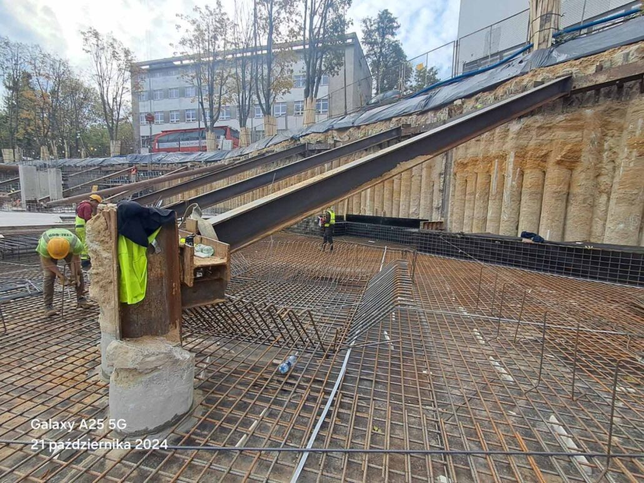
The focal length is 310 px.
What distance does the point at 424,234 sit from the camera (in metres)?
9.92

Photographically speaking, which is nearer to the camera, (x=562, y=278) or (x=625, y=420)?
(x=625, y=420)

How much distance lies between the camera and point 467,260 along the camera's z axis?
8.83m

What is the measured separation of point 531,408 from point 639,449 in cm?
70

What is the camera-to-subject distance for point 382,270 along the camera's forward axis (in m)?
7.61

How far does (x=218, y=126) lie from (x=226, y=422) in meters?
44.6

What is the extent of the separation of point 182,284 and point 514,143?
29.0 ft

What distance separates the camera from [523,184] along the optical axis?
799 cm

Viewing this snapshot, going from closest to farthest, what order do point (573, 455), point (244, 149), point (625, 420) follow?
point (573, 455), point (625, 420), point (244, 149)

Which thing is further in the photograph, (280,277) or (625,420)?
(280,277)

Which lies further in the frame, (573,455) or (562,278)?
(562,278)

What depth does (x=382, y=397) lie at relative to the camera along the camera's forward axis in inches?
117

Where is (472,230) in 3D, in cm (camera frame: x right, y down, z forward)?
(446, -33, 916)

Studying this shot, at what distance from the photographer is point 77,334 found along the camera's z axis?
4.15 m

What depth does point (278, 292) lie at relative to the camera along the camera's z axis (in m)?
6.09

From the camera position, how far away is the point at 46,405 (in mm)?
2750

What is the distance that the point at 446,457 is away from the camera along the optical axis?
2.27m

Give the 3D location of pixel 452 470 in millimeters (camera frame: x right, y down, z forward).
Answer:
(884, 1556, 2094)

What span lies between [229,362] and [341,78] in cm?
4241

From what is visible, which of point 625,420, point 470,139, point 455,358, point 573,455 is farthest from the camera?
point 470,139

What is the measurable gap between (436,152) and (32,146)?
5319cm

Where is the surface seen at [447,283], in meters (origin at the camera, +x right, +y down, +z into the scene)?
(2.73, 0.91, 6.71)

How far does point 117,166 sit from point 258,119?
21351 millimetres
